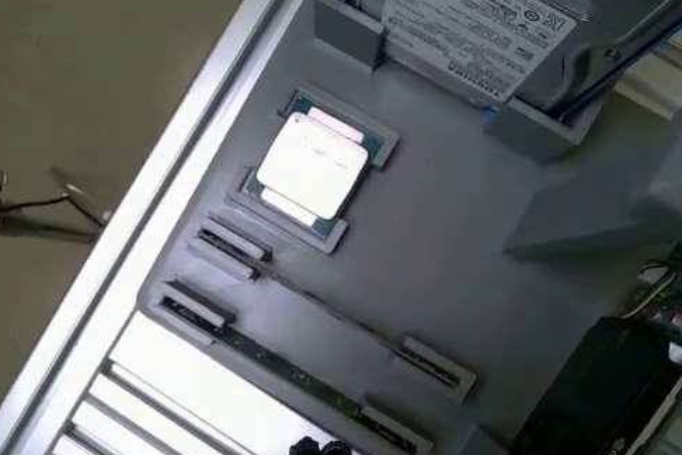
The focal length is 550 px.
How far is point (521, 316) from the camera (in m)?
0.261
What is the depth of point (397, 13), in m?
0.217
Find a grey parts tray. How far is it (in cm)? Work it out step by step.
Location: (404, 333)
Edge pixels: (293, 406), (482, 123)
Size in the image = √((482 − 293)² + (406 − 123)²) = 340 px
True size ≈ 16.4 cm
Depth = focal length × true size ÷ size in the image = 550 × 16.4 ÷ 340 = 26.5 cm
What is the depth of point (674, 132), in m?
0.132
